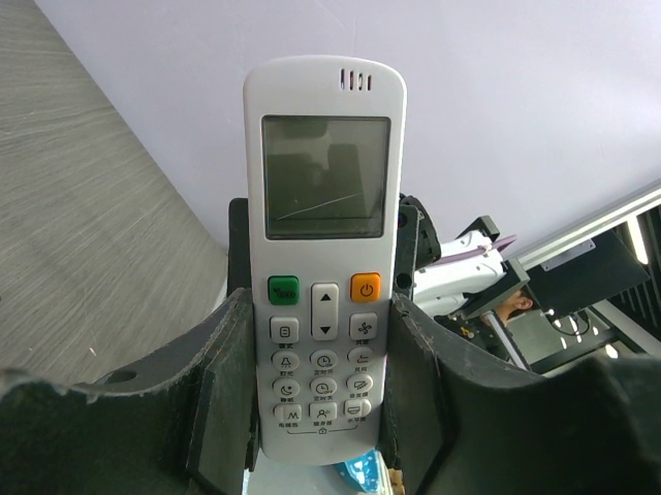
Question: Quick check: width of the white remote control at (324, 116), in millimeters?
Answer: 41

